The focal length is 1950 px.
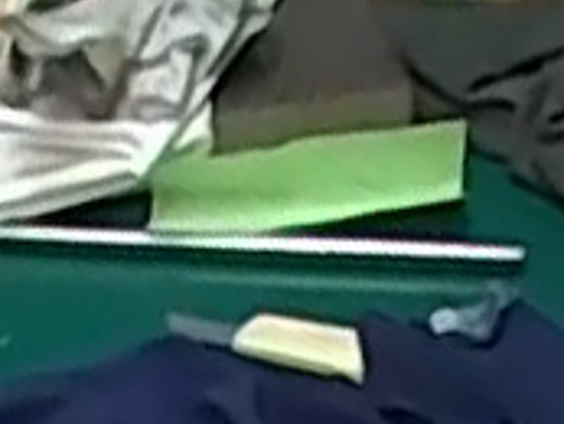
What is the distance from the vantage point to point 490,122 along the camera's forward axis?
2.055 feet

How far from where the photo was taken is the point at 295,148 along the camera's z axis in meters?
0.59

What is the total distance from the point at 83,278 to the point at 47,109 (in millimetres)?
63

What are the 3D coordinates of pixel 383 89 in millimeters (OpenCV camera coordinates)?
(32, -39, 634)

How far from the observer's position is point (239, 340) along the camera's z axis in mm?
548

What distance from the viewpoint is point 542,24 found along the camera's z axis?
0.65 m

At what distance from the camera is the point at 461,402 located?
1.688 feet

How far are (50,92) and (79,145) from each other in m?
0.03

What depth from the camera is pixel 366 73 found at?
0.65 metres

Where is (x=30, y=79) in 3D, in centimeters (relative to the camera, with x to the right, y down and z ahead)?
(-7.9, -4.2, 61.3)

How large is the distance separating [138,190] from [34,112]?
0.04 metres

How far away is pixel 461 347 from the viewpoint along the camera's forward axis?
0.54m

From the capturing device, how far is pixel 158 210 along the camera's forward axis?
61.7 cm

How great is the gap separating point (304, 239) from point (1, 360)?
0.10 metres

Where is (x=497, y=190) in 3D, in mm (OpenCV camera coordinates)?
(66, -6, 612)

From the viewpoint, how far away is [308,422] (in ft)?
1.55
